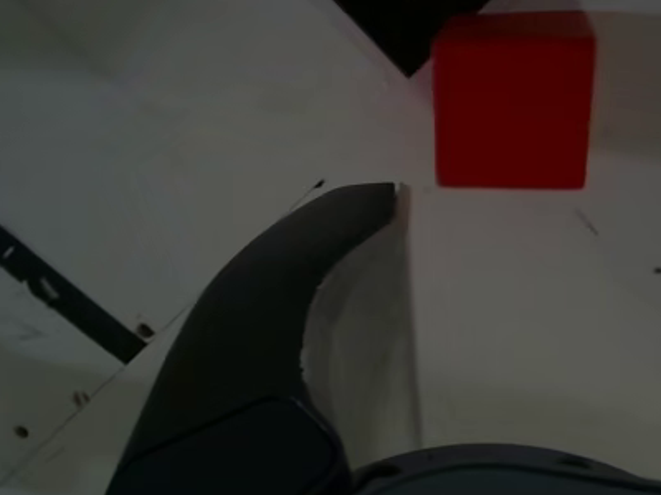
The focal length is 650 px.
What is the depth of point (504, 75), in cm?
15.4
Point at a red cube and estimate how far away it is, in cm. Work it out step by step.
Pixel: (514, 103)
Opposite edges: (433, 99), (592, 99)
Size in the image = 592 − 433 = 159 px
Physical size ≈ 3.8 cm
Distance = focal length × physical size / size in the image = 650 × 3.8 / 159 = 15.5 cm
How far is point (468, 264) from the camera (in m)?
0.234
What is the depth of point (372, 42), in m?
0.202
